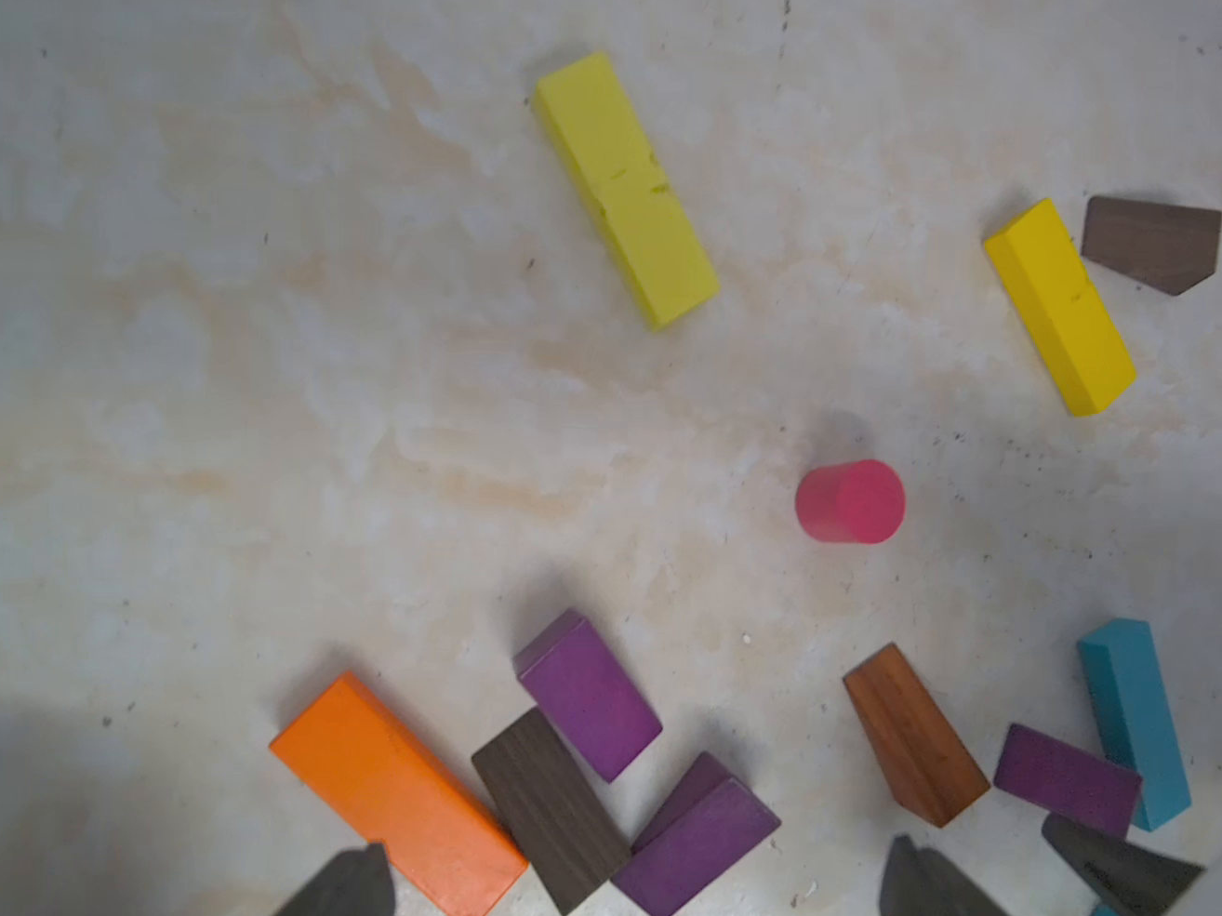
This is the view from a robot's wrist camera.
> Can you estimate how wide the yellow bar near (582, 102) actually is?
3.1 cm or so.
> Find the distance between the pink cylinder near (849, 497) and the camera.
Approximately 23.2 cm.
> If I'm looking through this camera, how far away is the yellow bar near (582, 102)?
22.3 cm, roughly.
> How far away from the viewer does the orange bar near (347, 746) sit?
20.2 cm.
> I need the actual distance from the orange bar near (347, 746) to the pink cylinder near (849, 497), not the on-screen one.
Roughly 19.2 cm in a straight line.
